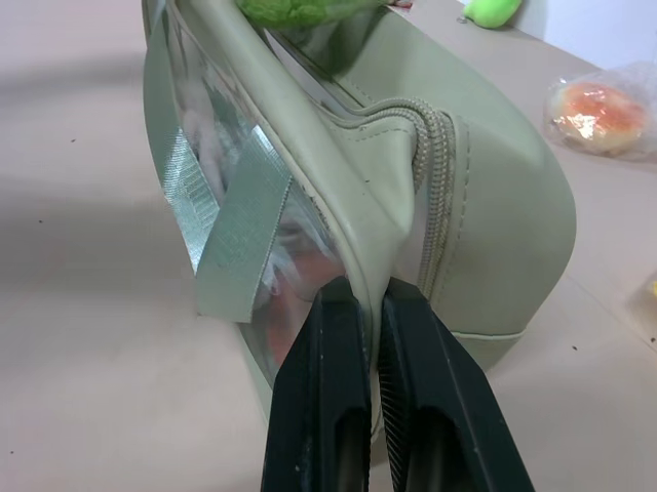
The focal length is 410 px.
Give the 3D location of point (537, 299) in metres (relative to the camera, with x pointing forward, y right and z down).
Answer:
(0.125, 0.066, 0.016)

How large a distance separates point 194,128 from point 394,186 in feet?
0.398

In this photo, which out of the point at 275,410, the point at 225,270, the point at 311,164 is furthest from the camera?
the point at 225,270

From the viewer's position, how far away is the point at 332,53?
0.145 meters

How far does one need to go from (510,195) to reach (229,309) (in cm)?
9.3

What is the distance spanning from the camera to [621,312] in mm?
257

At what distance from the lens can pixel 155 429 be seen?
18.4 cm

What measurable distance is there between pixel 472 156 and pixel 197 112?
122 millimetres

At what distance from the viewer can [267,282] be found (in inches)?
5.06

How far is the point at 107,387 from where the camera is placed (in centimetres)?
19.4

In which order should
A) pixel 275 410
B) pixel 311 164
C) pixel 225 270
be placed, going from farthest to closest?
pixel 225 270, pixel 311 164, pixel 275 410

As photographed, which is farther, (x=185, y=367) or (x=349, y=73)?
(x=185, y=367)

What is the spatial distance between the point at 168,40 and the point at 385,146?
12.9 centimetres

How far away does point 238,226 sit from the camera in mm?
109

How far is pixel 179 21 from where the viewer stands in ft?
0.521

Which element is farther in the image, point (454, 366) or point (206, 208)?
point (206, 208)

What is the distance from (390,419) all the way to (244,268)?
6.4 centimetres

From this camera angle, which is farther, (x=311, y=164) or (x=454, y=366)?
(x=311, y=164)

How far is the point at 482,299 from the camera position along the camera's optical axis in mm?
119

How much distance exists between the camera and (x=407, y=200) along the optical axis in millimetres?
91

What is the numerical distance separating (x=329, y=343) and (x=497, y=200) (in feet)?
0.203

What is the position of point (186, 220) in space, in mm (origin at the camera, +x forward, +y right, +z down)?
(182, -63, -12)

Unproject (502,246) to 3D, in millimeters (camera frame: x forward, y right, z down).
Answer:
(108, 48, 0)
